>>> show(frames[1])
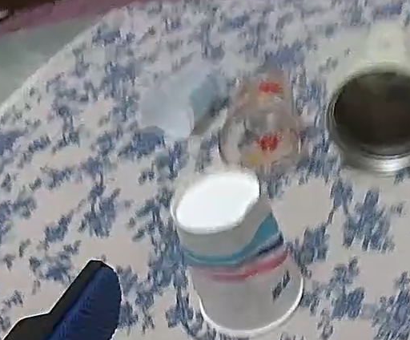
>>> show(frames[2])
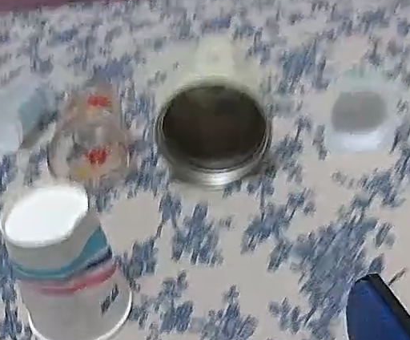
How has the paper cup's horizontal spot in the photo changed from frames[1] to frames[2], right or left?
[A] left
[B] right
A
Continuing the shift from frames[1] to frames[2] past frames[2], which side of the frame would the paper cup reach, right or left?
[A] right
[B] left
B
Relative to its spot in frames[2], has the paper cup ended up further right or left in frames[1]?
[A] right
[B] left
A
